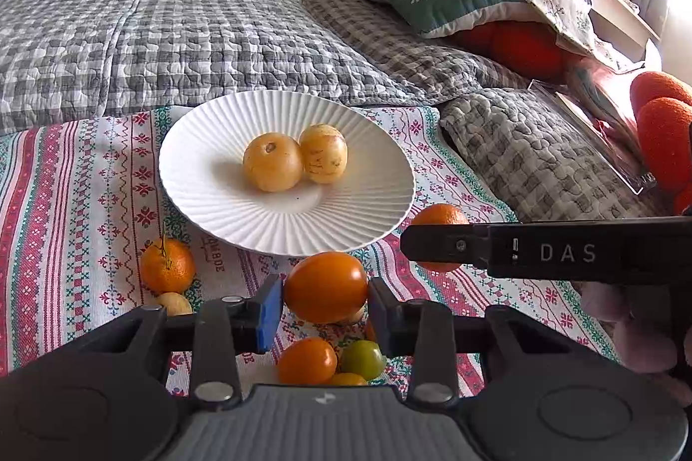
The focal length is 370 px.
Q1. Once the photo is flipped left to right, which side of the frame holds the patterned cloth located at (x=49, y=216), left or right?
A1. right

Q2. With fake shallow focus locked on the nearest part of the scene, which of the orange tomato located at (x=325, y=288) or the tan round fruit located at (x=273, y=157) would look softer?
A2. the tan round fruit

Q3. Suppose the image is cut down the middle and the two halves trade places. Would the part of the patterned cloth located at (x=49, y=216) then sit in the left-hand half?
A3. no

